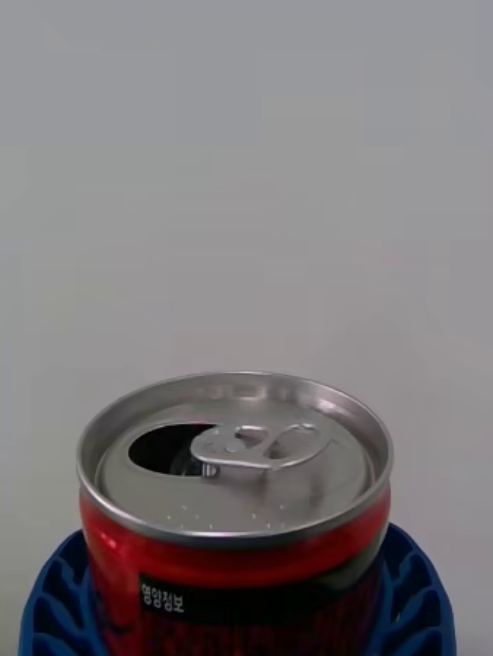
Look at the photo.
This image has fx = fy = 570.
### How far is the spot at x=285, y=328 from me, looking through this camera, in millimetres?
206 millimetres.

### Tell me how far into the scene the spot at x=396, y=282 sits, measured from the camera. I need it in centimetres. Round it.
20 centimetres.

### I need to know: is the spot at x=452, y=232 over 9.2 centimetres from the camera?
Yes.

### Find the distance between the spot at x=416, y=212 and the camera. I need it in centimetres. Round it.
19 centimetres.

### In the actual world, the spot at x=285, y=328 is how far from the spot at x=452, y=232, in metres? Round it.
0.06 metres.

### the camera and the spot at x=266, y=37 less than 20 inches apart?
Yes.

